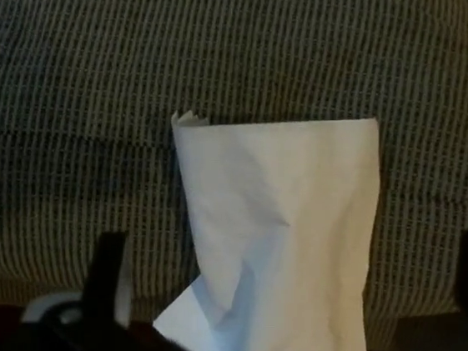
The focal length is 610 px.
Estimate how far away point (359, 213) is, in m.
0.359
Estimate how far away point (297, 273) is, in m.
0.338
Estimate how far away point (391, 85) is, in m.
0.375
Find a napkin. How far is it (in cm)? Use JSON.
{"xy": [283, 228], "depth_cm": 33.2}
